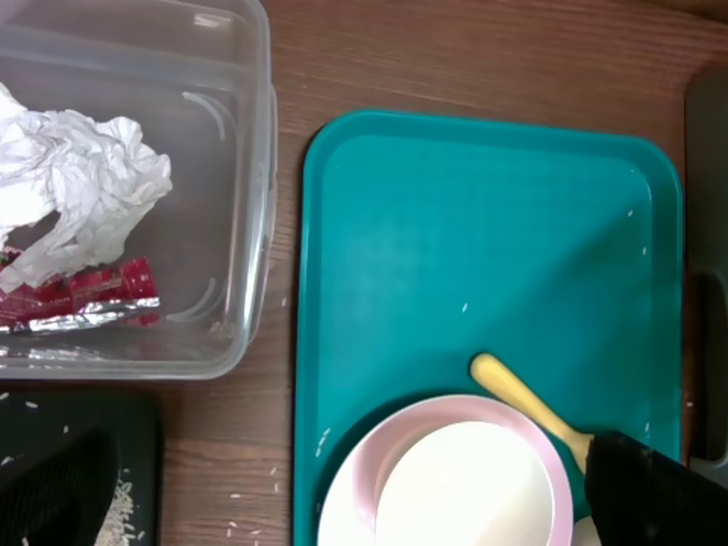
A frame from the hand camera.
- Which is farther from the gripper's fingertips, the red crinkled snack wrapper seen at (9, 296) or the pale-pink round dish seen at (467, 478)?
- the pale-pink round dish
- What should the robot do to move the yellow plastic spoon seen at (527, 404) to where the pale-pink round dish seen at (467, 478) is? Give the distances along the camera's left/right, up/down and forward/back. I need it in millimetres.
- 46 mm left, 51 mm down, 9 mm back
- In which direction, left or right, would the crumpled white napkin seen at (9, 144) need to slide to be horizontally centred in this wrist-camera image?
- right
